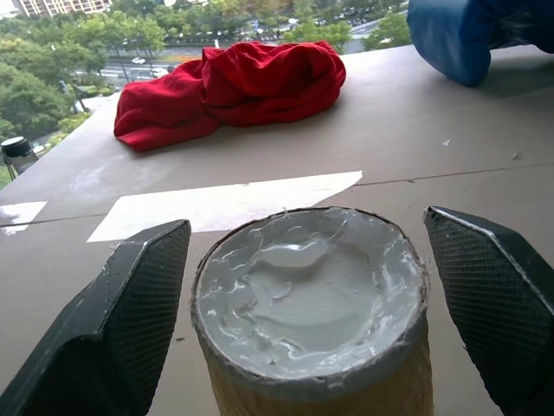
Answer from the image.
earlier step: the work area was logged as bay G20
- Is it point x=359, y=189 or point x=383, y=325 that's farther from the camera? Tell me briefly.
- Farther: point x=359, y=189
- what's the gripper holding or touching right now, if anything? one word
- nothing
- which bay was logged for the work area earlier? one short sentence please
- the work area was logged as bay G20.
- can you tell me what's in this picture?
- a round brown container with shiny grey stuff at its top sits between two black gripper fingers, with a crumpled red cloth and something blue behind it on a flat surface by a view of trees and a road.
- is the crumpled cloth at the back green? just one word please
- no
